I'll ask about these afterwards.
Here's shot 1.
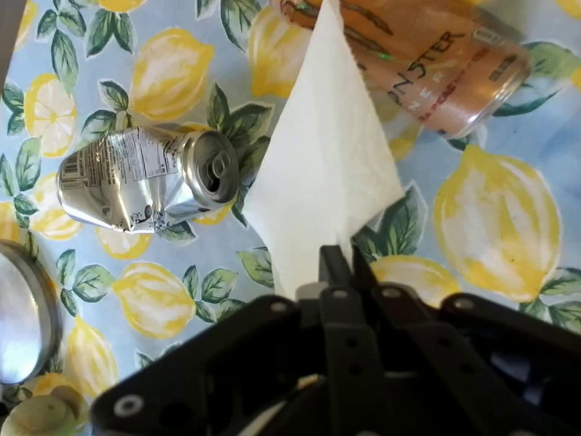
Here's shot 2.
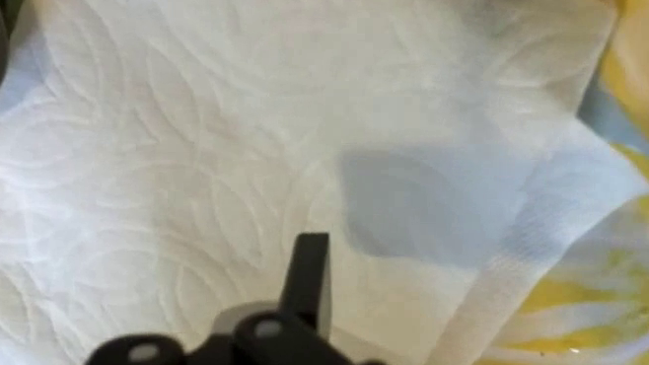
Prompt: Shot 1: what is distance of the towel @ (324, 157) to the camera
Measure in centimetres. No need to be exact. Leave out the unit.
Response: 18

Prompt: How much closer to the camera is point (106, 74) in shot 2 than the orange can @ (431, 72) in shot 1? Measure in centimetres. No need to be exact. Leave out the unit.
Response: 4

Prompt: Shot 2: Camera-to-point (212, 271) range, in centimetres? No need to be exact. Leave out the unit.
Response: 20

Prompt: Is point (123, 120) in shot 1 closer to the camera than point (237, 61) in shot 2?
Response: No.

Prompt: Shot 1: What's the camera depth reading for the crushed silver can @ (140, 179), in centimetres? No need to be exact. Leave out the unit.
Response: 34

